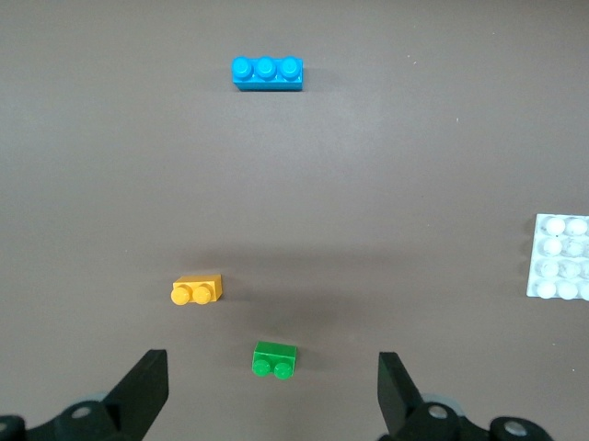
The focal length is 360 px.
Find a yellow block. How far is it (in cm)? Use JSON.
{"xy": [197, 290], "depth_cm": 50.3}
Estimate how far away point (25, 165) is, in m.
0.54
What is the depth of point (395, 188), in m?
0.53
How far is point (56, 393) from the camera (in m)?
0.59
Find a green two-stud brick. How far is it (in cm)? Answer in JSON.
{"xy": [276, 358], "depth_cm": 52.8}
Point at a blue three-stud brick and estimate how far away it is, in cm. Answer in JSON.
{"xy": [267, 72], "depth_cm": 46.2}
